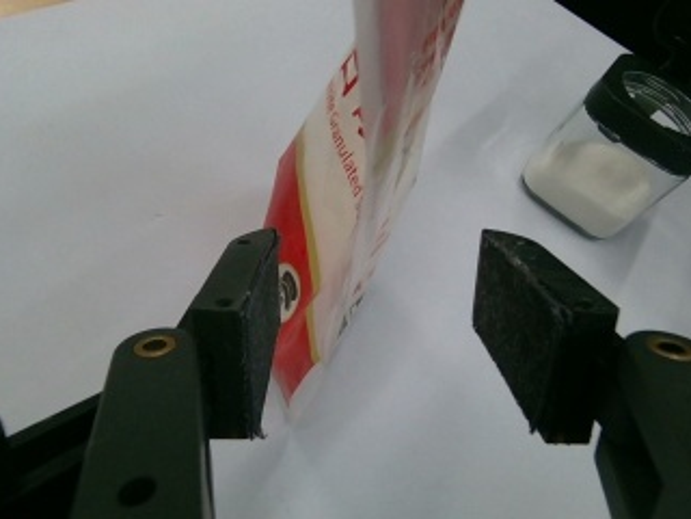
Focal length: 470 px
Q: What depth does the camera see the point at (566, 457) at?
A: 22.0 cm
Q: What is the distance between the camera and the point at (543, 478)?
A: 21.0 cm
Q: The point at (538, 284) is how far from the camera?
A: 8.3 cm
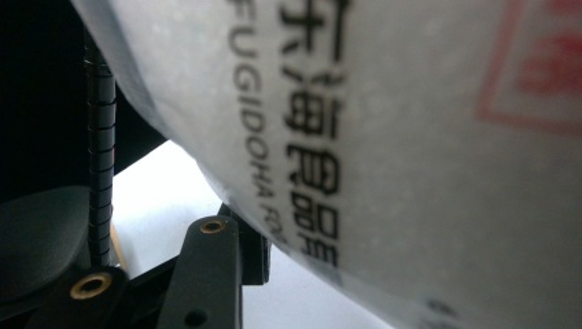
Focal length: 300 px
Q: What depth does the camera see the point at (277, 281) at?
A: 20.6 cm
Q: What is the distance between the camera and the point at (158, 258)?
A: 25.3 cm
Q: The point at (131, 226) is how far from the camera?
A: 29.0 cm
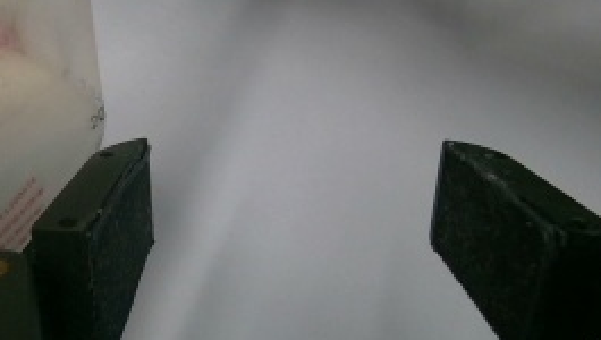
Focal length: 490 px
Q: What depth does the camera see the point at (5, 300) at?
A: 6.0 cm
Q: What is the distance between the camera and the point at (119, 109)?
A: 20.1 cm
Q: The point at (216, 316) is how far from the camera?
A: 17.3 cm
